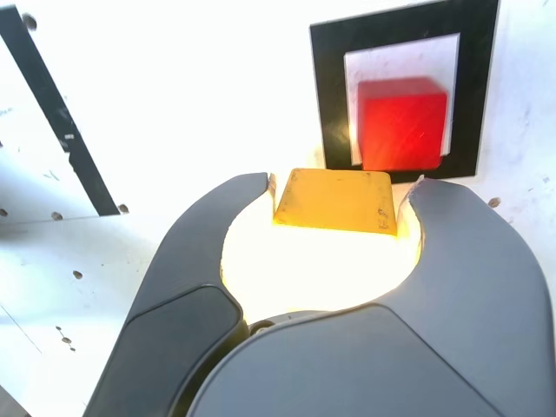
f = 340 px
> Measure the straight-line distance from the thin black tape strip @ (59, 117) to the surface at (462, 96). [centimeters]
26.7 centimeters
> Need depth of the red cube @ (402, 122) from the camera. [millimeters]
I'd estimate 172 millimeters.
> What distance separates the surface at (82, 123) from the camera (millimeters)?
Estimated at 238 millimeters.
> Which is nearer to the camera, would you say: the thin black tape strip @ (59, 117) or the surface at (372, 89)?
Going with the surface at (372, 89).
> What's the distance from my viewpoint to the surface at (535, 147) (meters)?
Roughly 0.209 meters.
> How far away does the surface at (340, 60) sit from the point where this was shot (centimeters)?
It's roughly 19.7 centimeters from the lens.
